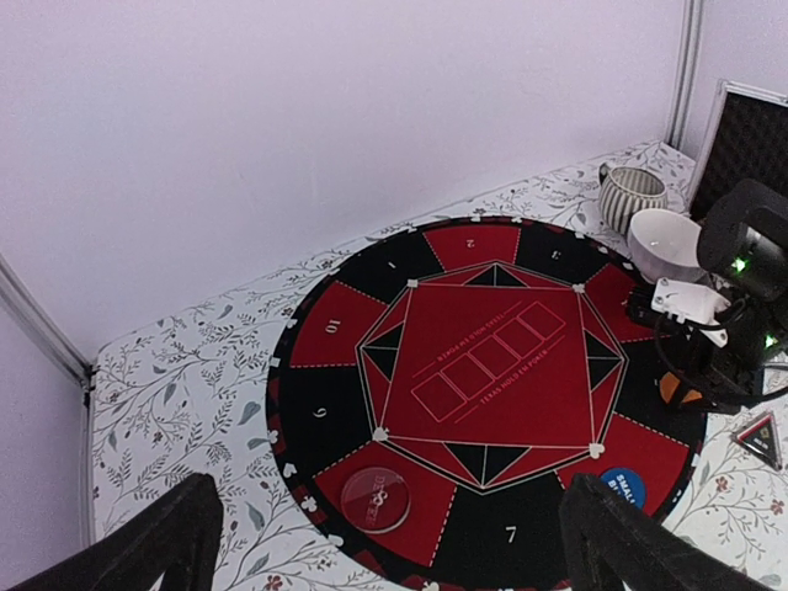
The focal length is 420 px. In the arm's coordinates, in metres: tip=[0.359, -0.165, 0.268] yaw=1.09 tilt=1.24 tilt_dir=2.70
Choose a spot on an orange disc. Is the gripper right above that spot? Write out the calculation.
Orange disc: at (669, 388)
Going straight down, the gripper lands at: (428, 589)
Gap right in the picture ≈ 0.258 m
Gap up in the picture ≈ 0.155 m
Picture right, in the arm's axes = (cos(yaw), sin(yaw)) = (cos(1.09), sin(1.09)) = (0.462, 0.887)
Picture up, in the arm's axes = (-sin(yaw), cos(yaw)) = (-0.887, 0.462)
Move = gap right * picture right + gap up * picture up = 0.258 * (0.462, 0.887) + 0.155 * (-0.887, 0.462) = (-0.018, 0.300) m
Goal = tip + move = (0.359, -0.165) + (-0.018, 0.300) = (0.341, 0.135) m
Distance to move = sqrt((-0.018)^2 + 0.300^2) = 0.301 m
Lined up (within 0.02 m)? 0.301 >= 0.02, so no
